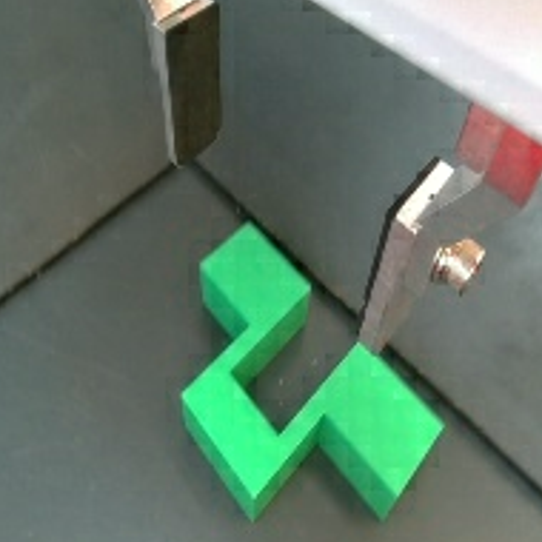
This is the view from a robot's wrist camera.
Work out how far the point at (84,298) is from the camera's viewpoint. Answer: 313mm
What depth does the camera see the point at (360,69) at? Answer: 319mm
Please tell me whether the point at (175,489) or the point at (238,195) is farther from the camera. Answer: the point at (238,195)
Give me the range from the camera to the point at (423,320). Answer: 295mm
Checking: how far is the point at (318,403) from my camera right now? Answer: 252mm
